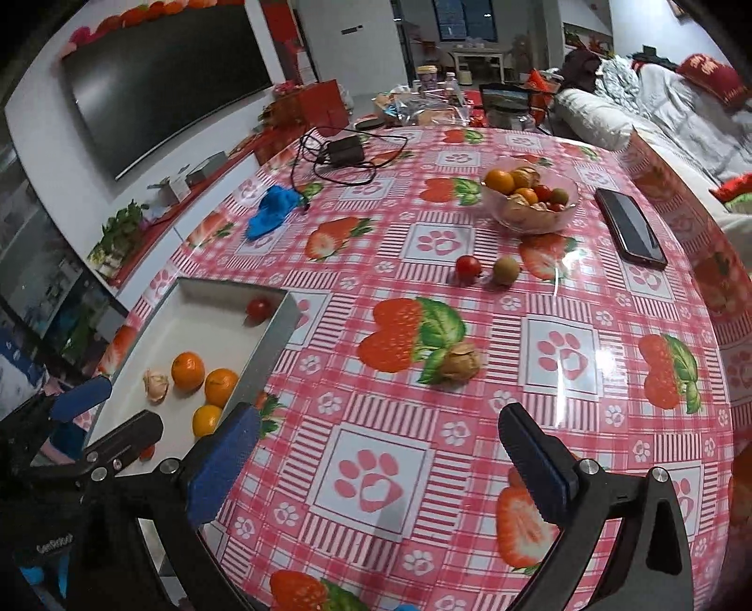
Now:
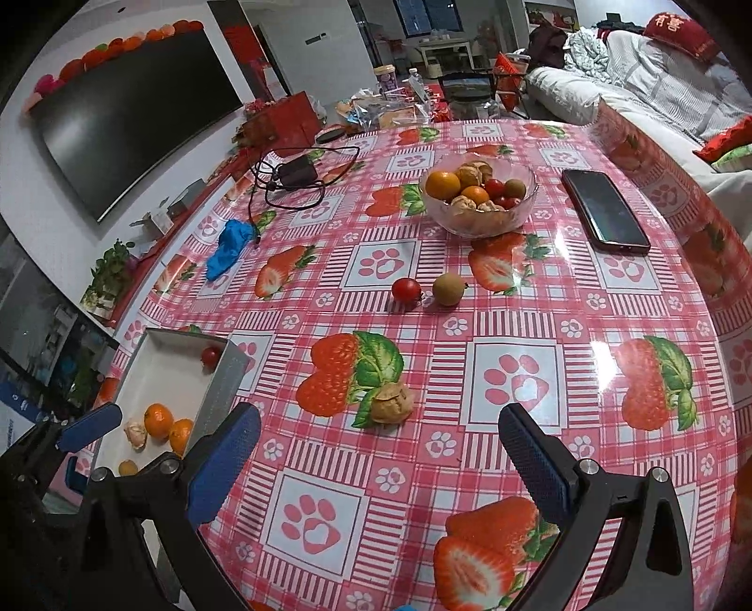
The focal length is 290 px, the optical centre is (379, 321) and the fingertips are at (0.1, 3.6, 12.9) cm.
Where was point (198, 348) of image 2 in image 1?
[239, 300]
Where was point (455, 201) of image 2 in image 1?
[513, 198]
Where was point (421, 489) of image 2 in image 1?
[485, 442]
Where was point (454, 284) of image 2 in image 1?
[512, 267]
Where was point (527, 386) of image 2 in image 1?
[572, 358]
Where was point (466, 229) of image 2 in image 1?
[517, 224]
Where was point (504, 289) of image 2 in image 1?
[550, 278]
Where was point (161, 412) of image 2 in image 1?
[194, 361]
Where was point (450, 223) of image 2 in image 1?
[505, 216]
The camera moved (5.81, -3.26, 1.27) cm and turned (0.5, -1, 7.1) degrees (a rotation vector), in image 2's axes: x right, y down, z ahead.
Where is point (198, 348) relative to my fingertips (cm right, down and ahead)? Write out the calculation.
Match in image 1: (239, 300)
Lens distortion: too large to triangulate
Depth by eye ≈ 28.2 cm
Right of the camera ≈ -20.5 cm
Down from the camera ≈ 3.0 cm
From the fingertips = (right, down, depth) - fingertips = (-20.5, 3.0, 28.2) - (0.1, 3.6, 12.9) = (-20.6, -0.6, 15.3) cm
If I closed now, would that point be between the fingertips? no
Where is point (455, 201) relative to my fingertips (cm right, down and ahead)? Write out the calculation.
Match in image 1: (513, 198)
Lens distortion: too large to triangulate
Depth by eye ≈ 24.9 cm
Right of the camera ≈ 7.2 cm
Down from the camera ≈ -11.2 cm
From the fingertips = (right, down, depth) - fingertips = (7.2, -11.2, 24.9) - (0.1, 3.6, 12.9) = (7.1, -14.8, 12.0) cm
If I closed now, would that point be between the fingertips? no
